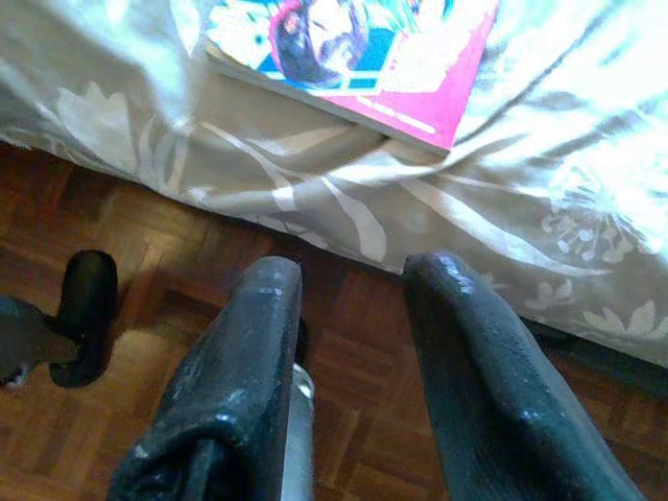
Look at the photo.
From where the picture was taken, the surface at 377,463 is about 70 cm away.
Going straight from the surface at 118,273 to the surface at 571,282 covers 64 cm.
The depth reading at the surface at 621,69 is 26 cm.
